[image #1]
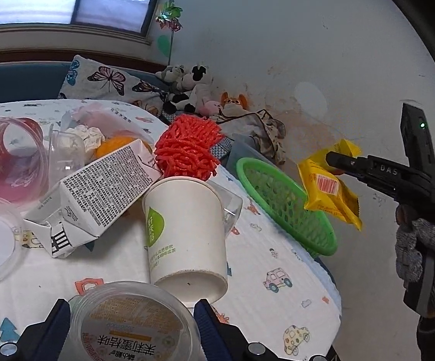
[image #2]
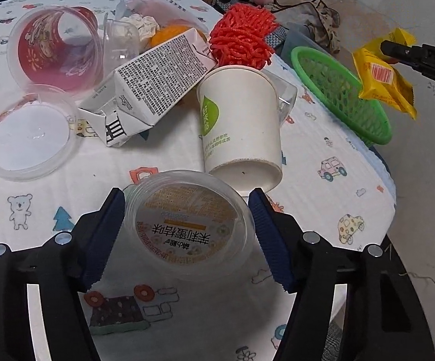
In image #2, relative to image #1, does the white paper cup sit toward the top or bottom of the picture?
top
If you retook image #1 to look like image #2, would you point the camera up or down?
down
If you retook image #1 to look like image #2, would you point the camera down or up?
down
